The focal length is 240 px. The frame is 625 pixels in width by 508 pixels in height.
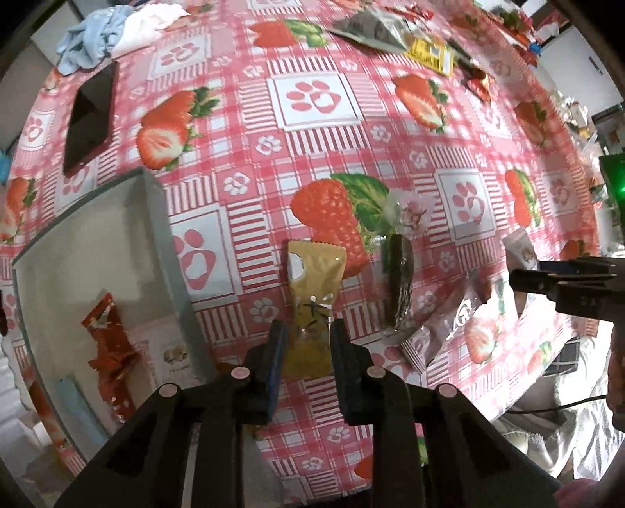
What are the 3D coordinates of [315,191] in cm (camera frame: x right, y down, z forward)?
(0.6, -5.6, 17.6)

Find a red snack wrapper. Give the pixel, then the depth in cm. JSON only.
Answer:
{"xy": [109, 344], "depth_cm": 12.6}

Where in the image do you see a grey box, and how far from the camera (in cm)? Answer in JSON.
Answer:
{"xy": [163, 242], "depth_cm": 13.9}

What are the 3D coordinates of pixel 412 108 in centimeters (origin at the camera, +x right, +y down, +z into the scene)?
(10.8, -16.2, 19.2)

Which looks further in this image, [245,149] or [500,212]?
[500,212]

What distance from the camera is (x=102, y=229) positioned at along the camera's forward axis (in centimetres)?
14.8

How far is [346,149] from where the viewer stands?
0.592 ft

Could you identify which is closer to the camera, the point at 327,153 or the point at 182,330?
the point at 182,330

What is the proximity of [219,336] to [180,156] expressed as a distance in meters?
0.148

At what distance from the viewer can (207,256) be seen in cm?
16.4

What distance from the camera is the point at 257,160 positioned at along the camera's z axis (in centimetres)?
17.1

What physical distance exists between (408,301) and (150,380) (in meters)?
0.198

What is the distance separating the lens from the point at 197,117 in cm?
16.6

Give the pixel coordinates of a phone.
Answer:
[91, 117]

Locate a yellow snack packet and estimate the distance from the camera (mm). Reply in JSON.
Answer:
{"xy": [312, 296], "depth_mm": 161}

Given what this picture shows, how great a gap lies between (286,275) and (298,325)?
1.43 inches

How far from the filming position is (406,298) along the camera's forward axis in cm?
16.9

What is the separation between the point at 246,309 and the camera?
6.53 inches

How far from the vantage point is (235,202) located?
0.168 meters

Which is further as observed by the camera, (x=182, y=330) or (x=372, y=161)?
(x=372, y=161)

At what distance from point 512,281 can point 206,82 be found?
331 millimetres
